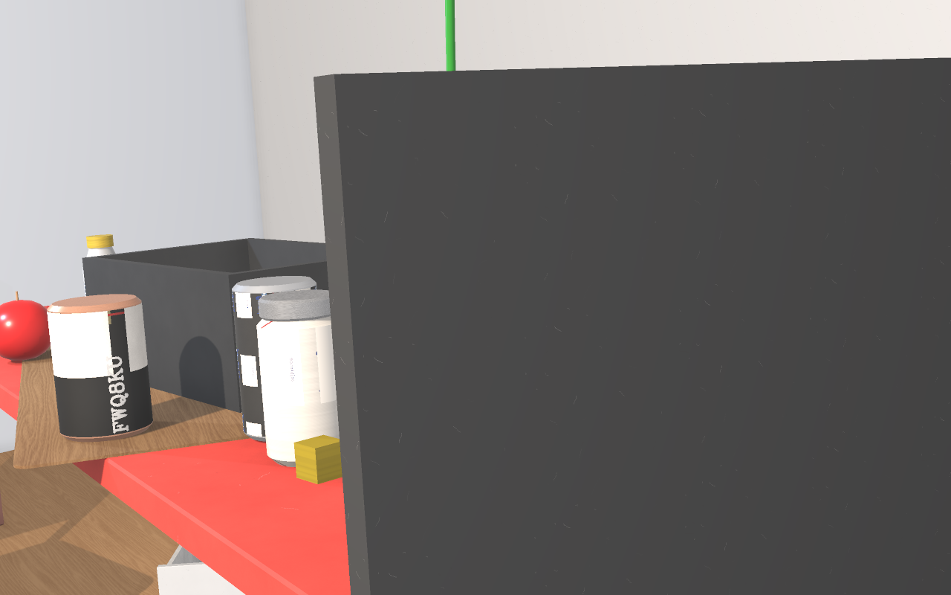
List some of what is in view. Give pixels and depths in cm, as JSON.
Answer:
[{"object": "jar", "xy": [296, 370], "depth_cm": 85.1}]

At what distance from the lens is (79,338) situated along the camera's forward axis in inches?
37.37

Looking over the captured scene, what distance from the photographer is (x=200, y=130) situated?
4.79m

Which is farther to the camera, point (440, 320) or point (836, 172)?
point (836, 172)

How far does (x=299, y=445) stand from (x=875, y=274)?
1.298 ft

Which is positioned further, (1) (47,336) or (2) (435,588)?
(1) (47,336)

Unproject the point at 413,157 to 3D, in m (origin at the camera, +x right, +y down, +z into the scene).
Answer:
(-0.027, -0.062, 0.530)

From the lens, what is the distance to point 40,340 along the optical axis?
133.3 cm

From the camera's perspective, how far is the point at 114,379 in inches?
37.79

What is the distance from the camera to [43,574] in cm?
303.5

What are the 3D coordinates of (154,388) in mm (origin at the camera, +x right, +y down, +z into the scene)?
(-309, 88, 1159)

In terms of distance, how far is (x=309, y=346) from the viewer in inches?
33.49

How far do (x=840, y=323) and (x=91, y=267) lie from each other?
0.81 m

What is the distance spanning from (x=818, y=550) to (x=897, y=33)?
2645mm

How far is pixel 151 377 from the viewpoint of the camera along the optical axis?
1161 millimetres

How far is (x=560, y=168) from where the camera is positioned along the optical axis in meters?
0.57

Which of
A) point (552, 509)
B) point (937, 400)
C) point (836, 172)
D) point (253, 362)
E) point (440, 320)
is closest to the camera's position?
point (440, 320)

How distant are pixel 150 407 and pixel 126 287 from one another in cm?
21.7
